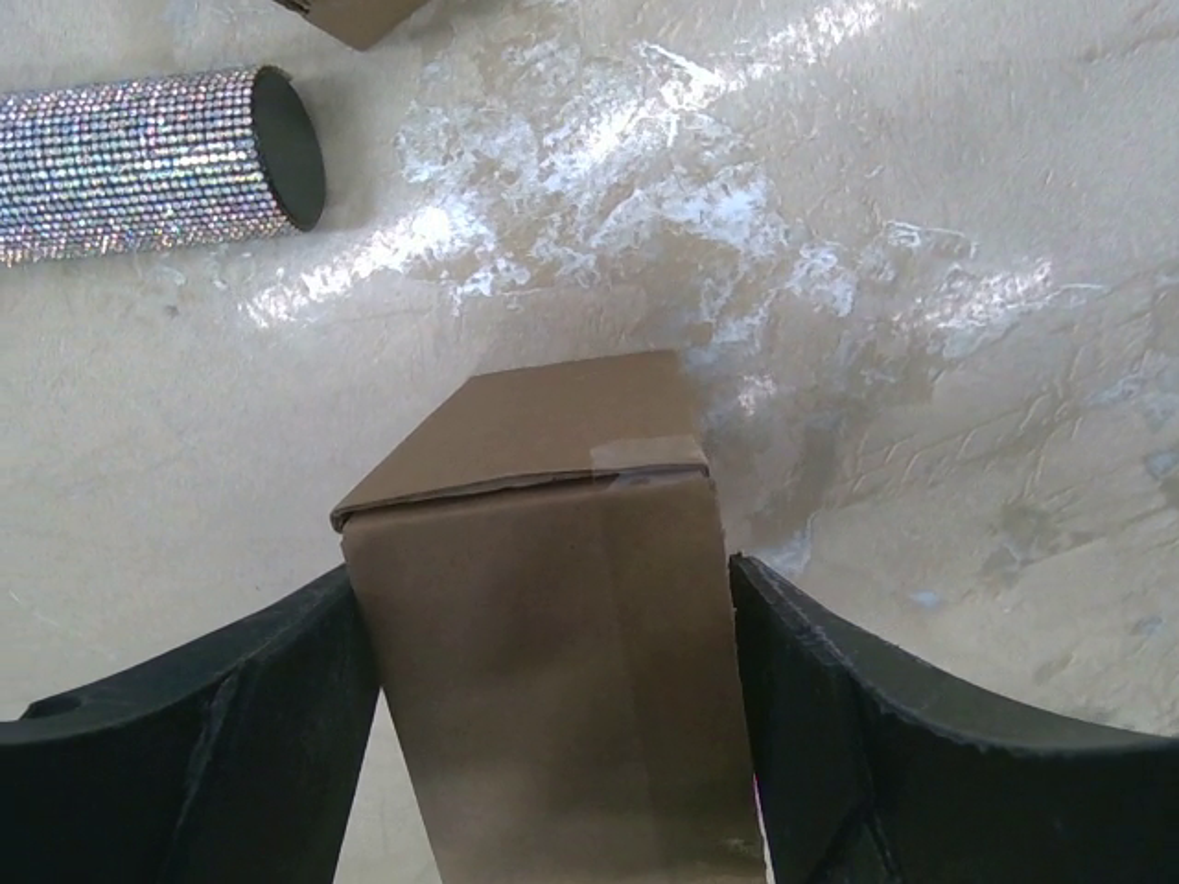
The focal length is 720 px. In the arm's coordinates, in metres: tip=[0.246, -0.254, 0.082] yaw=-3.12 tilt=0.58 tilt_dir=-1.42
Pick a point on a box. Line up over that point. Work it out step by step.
Box: at (535, 547)
Going straight down, the gripper lands at: (561, 566)
Offset right in the image ≈ -0.001 m
Offset up in the image ≈ 0.018 m
Image right, in the arm's axes = (cos(yaw), sin(yaw)) = (cos(-3.12), sin(-3.12)) = (-1.000, -0.022)
Image up, in the arm's axes = (-sin(yaw), cos(yaw)) = (0.022, -1.000)
Move = offset right × image right + offset up × image up = -0.001 × (-1.000, -0.022) + 0.018 × (0.022, -1.000) = (0.001, -0.018) m
Goal = tip + move = (0.246, -0.254) + (0.001, -0.018) = (0.247, -0.272) m
Distance to move = √(0.001² + (-0.018)²) = 0.018 m
Lined up before moving (within 0.02 m)? 0.018 < 0.02, so yes
